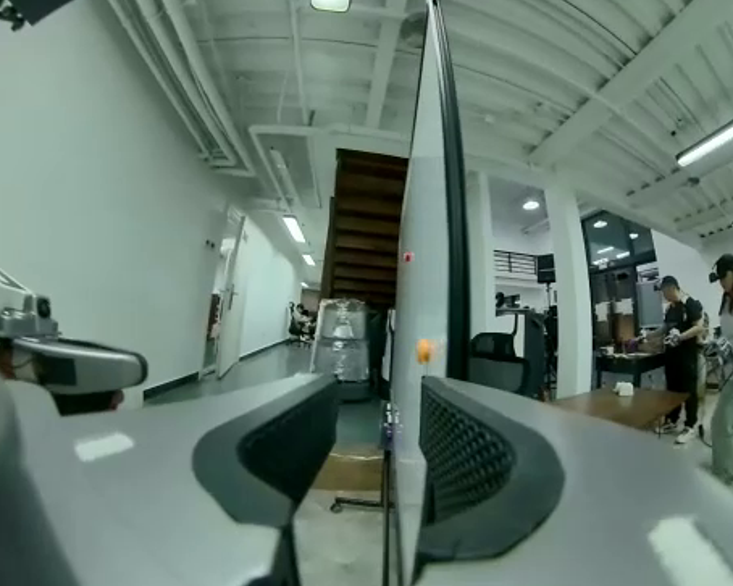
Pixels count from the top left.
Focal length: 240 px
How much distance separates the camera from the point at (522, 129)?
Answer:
1604 mm.
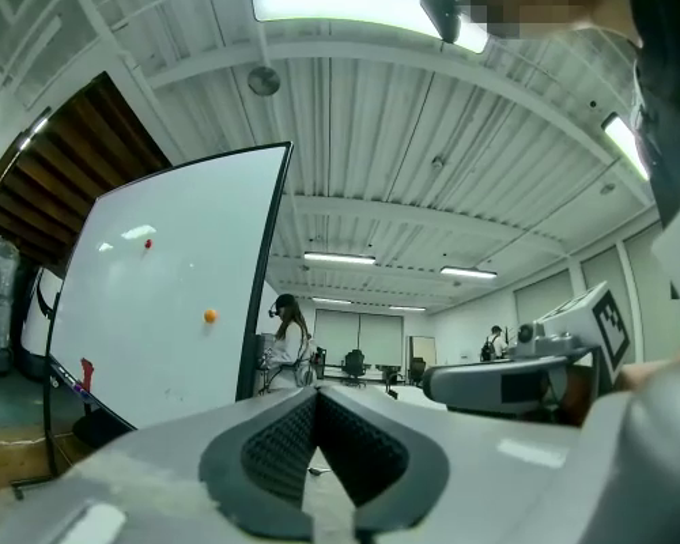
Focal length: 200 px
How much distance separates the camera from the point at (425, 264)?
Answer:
3957 mm.
